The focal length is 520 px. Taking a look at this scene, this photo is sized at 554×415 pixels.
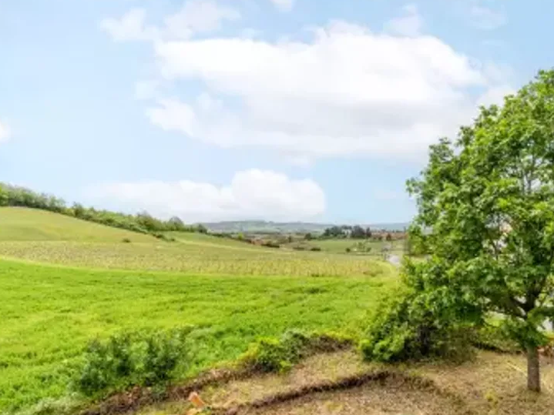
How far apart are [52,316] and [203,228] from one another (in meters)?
33.6

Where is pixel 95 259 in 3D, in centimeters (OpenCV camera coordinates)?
(-990, 289, 2891)

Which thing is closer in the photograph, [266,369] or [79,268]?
[266,369]

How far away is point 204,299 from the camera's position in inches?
757

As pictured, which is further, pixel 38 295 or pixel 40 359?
pixel 38 295

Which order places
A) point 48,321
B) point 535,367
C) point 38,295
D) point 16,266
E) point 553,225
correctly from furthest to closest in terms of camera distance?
point 16,266 → point 38,295 → point 48,321 → point 535,367 → point 553,225

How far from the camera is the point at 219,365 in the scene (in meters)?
10.3

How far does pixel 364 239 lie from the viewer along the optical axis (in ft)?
133

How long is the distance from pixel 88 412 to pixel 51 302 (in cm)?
1031

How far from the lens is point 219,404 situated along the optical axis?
29.2 feet

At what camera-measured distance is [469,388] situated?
29.3 ft

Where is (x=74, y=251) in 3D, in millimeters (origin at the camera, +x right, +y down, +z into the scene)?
(-12098, 2657, 31772)

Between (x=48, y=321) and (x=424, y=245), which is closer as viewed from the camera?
(x=424, y=245)

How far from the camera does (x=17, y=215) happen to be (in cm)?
4374

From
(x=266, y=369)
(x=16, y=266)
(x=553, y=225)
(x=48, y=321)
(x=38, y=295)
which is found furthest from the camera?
(x=16, y=266)

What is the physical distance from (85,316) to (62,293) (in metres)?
3.71

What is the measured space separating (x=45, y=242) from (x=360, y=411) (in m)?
31.7

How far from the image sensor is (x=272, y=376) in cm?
1015

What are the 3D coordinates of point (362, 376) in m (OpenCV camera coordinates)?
(1.67, 3.29, 9.96)

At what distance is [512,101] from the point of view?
8819mm

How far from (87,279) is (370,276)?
1279cm

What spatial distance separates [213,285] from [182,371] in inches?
501

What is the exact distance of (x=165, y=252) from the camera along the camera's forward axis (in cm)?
3323
